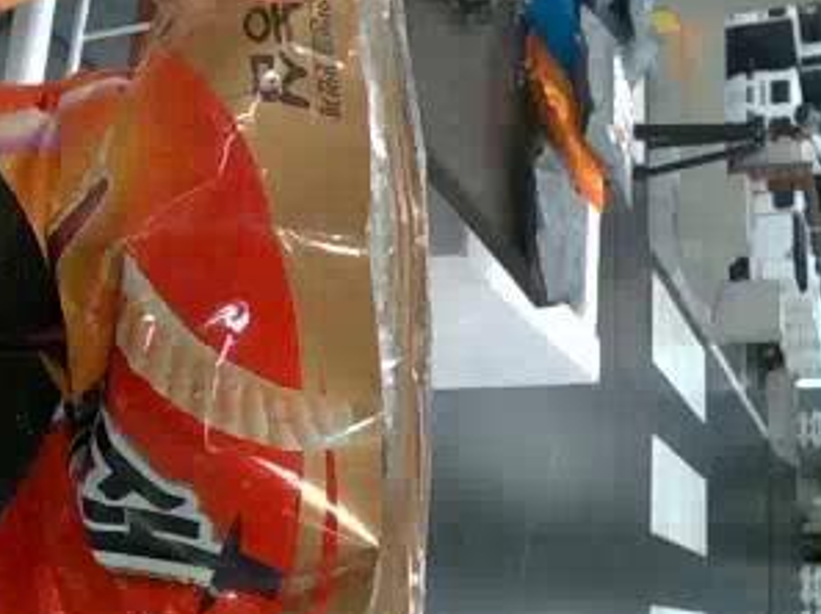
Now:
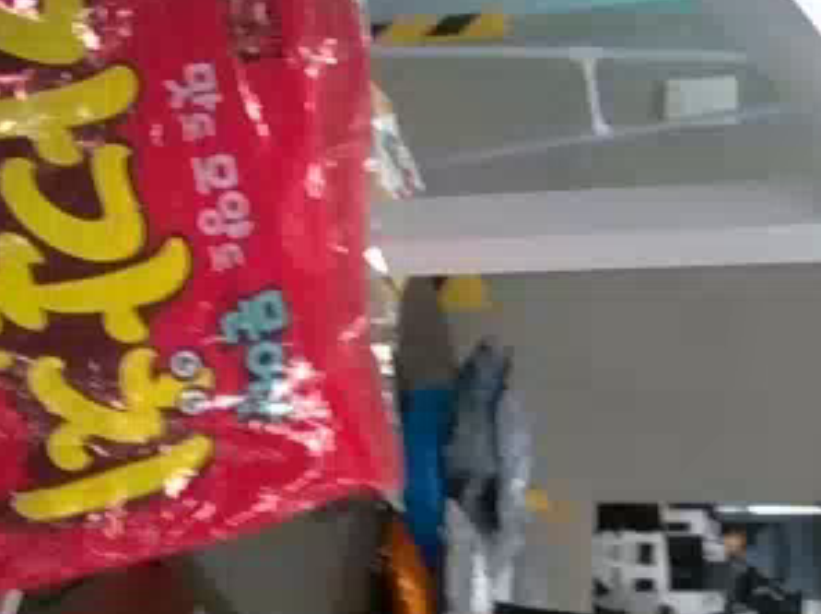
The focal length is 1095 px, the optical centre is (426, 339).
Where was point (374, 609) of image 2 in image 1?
[523, 121]
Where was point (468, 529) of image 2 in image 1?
[603, 31]
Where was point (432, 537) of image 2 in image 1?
[570, 47]
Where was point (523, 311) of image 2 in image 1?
out of view
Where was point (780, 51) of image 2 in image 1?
out of view
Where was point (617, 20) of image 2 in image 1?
out of view
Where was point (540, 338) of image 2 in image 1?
out of view
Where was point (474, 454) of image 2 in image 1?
out of view
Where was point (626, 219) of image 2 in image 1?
out of view
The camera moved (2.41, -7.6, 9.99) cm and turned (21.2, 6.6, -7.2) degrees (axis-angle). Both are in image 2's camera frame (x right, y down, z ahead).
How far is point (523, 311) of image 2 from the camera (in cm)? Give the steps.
In image 1: out of view, so can't triangulate
Depth ≈ 185.3 cm
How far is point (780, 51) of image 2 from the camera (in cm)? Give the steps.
In image 1: out of view, so can't triangulate
Depth ≈ 22.3 cm
